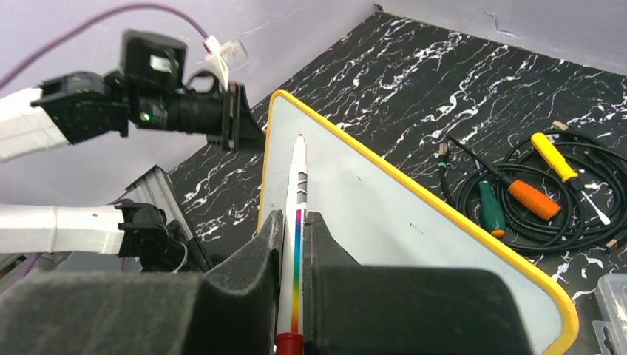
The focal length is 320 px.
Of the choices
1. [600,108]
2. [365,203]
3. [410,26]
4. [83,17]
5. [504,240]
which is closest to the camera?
[365,203]

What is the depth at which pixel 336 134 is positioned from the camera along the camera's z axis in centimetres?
29.6

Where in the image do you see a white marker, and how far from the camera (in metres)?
(298,186), 0.159 metres

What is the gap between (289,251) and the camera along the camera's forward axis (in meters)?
0.116

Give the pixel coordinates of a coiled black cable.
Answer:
[592,222]

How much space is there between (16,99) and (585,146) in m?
0.706

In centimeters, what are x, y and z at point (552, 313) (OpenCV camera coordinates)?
(12.8, 7.1, 17.1)

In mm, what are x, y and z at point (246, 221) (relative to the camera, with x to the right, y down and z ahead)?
(-126, 76, 600)

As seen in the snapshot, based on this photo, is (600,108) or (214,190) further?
(214,190)

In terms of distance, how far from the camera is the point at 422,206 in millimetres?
231

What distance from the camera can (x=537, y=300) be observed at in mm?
177

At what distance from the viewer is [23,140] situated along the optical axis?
1.145 ft

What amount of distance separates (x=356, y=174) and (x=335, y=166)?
0.102 feet

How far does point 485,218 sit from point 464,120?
0.205 metres

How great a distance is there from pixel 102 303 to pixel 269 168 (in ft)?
1.319

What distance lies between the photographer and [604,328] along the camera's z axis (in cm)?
33.6

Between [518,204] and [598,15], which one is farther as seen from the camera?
[598,15]

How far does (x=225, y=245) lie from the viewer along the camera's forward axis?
23.06 inches

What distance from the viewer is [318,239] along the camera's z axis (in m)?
0.104

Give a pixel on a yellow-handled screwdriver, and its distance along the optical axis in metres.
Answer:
[554,155], 0.433 metres
